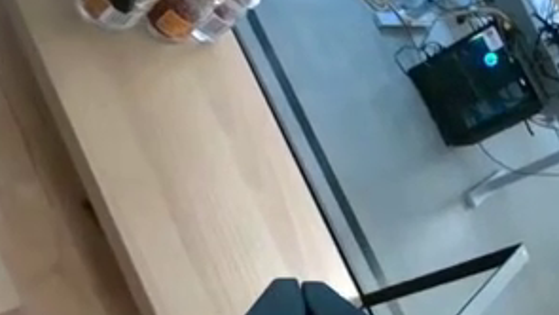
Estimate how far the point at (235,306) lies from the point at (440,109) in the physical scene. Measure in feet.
Approximately 9.7 feet.

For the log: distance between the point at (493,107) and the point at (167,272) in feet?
Roughly 9.7 feet.

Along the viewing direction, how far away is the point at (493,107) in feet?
Maybe 10.1 feet.

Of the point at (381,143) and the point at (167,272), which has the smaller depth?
The point at (167,272) is closer.

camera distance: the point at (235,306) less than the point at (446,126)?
yes

